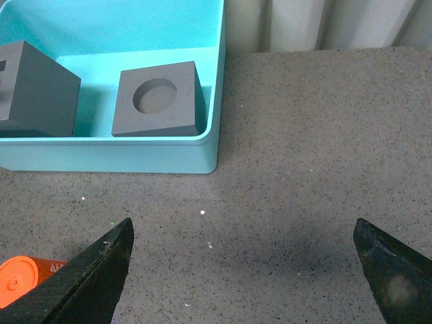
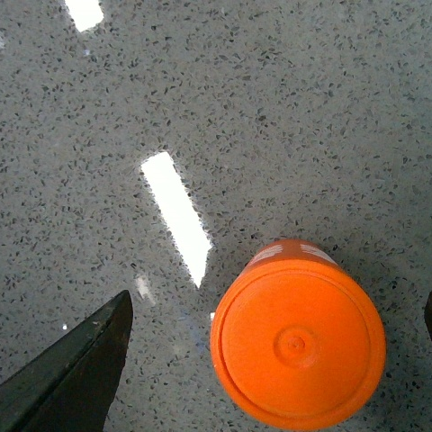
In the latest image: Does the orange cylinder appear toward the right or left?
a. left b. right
b

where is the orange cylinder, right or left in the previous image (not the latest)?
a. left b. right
a

